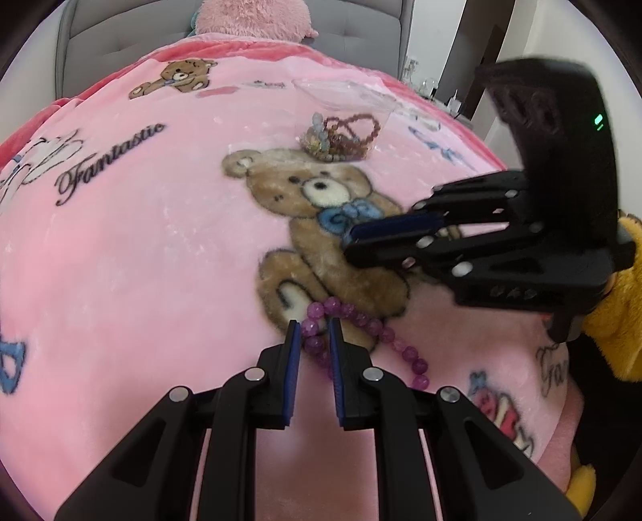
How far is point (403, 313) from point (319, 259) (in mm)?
64

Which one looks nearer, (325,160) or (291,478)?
(291,478)

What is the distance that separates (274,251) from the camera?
15.7cm

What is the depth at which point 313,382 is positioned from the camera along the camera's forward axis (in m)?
0.11

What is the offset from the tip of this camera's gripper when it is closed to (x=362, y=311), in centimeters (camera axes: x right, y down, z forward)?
(2.6, -1.0, 1.3)

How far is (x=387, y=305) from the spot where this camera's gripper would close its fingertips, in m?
0.05

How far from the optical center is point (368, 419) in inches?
2.53

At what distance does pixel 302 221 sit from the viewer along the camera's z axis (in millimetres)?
178

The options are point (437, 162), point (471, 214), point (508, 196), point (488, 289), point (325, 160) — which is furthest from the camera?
point (437, 162)

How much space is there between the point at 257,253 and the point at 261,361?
0.263ft

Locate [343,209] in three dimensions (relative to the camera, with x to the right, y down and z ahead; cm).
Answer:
(2.0, -4.8, 19.4)

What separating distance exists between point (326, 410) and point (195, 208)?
6.43 inches

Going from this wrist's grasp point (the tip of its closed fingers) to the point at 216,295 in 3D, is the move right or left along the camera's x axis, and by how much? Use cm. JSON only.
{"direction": "left", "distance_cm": 5.8}

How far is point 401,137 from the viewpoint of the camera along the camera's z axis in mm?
315

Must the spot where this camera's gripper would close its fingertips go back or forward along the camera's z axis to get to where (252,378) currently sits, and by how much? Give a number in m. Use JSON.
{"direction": "back", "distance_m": 0.056}

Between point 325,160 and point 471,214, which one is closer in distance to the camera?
point 471,214

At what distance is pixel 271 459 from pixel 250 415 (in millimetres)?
50

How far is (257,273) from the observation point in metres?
0.14

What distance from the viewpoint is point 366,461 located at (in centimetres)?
9.2

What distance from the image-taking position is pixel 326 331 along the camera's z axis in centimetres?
13.0

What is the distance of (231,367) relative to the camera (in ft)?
0.36

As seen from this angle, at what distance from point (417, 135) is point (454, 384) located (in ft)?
1.25

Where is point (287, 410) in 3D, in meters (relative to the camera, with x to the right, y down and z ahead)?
(-0.009, 0.044, 0.068)

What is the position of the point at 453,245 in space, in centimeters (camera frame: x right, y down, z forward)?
(6.2, -1.1, 10.0)

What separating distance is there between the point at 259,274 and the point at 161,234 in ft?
0.26

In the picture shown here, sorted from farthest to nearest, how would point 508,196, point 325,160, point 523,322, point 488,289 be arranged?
point 325,160 > point 523,322 > point 508,196 > point 488,289
